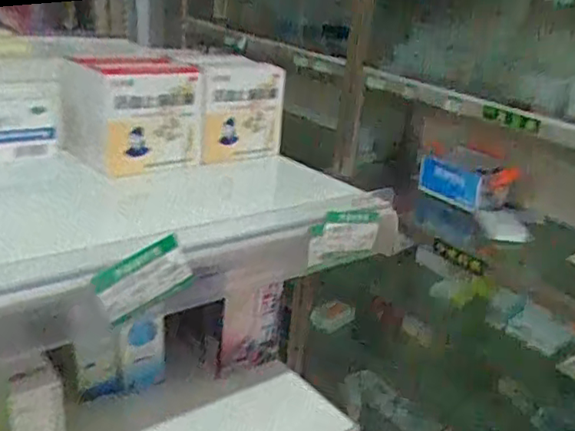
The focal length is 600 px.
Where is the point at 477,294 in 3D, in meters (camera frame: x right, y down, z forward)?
(0.495, 0.206, 1.547)

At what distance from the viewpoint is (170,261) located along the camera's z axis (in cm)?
38.6

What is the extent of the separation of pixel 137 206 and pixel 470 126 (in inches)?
49.40

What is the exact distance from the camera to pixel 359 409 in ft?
5.788

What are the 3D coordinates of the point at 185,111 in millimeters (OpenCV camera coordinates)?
(-94, -96, 548)

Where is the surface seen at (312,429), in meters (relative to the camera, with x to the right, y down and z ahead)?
(0.028, 0.245, 0.679)

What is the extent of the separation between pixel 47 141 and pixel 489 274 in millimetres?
1222

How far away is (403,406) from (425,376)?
0.124 metres

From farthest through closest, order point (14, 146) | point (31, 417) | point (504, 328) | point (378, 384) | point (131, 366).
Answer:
point (378, 384) > point (504, 328) > point (131, 366) > point (14, 146) > point (31, 417)

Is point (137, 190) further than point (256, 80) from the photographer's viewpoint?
No

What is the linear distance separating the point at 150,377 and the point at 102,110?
0.291 meters

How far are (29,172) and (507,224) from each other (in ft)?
4.860

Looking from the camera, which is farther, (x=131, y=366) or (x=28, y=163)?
(x=131, y=366)

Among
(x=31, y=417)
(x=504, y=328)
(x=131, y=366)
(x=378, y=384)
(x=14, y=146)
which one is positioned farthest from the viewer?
(x=378, y=384)

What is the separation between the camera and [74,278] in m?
0.349

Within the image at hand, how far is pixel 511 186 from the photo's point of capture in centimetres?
174.5

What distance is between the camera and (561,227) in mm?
1612

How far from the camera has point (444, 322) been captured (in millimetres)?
1624

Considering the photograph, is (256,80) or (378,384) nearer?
(256,80)

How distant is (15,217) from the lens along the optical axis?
55.1cm

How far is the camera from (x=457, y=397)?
1.521 m

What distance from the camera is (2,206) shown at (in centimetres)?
54.4

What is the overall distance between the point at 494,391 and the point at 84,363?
3.795ft
